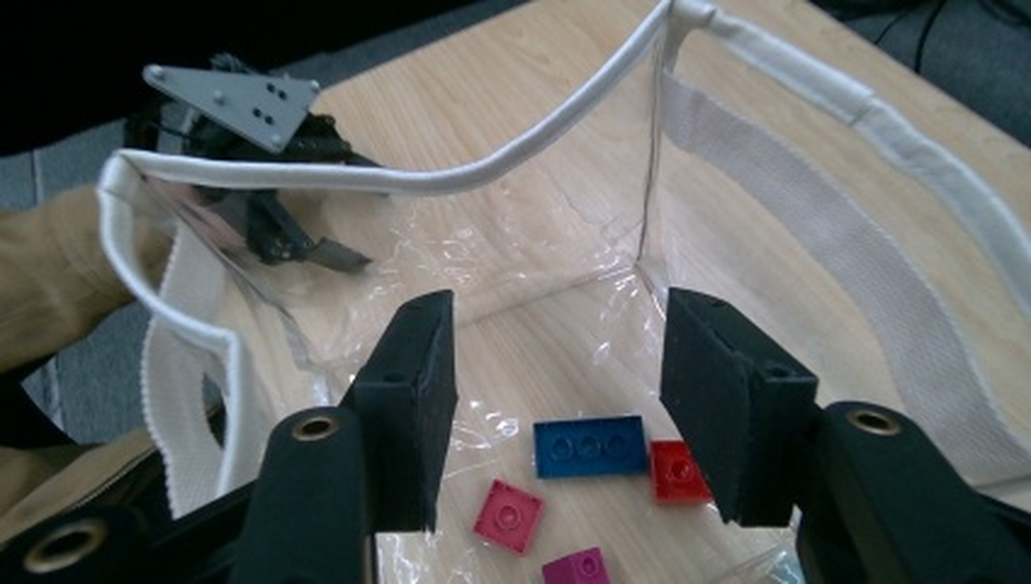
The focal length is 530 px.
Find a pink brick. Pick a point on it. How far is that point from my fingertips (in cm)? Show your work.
Where the fingertips would meet: pixel (556, 323), depth ≈ 11.2 cm
Pink brick: pixel (511, 514), depth ≈ 29.5 cm
Forward = object depth - fingertip depth = 29.5 - 11.2 = 18.3 cm
Right of the fingertips ≈ -1.0 cm
Down from the fingertips ≈ 11.8 cm
Distance = √(forward² + right² + down²) = √(18.3² + (-1.0)² + 11.8²) = 21.8 cm
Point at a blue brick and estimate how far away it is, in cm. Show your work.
Location: (589, 446)
Opposite edges: (536, 449), (645, 445)
Span in pixels = √((645 - 536)² + (449 - 445)²) = 109 px
Physical span ≈ 6.3 cm
Depth = focal length × physical span / span in pixels = 530 × 6.3 / 109 = 30.6 cm
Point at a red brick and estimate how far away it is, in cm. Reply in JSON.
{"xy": [679, 473], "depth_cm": 28.9}
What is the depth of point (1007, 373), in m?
0.318
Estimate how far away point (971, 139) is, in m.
0.404
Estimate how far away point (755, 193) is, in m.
0.221
